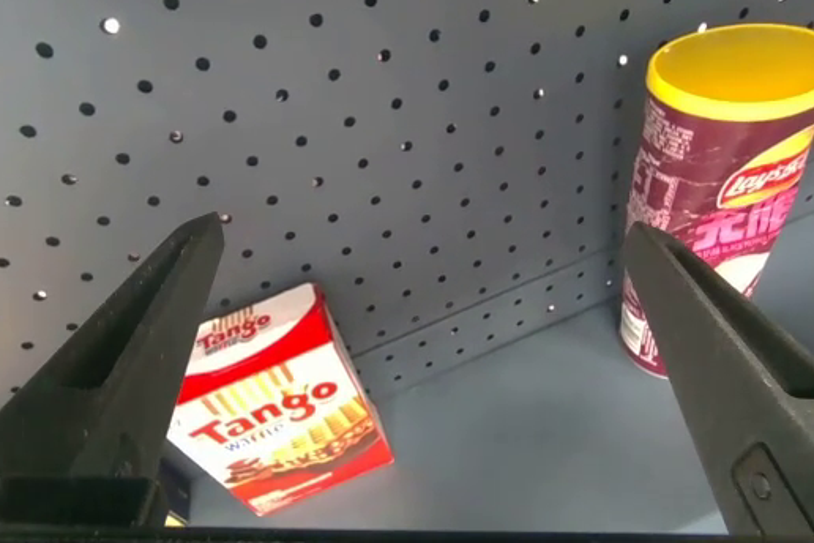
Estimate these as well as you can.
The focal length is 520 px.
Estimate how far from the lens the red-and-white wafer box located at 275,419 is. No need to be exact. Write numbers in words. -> Twenty-eight centimetres.
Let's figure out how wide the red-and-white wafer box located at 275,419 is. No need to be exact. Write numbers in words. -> Ten centimetres.
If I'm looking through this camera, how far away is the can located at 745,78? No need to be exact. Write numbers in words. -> Twenty-two centimetres.
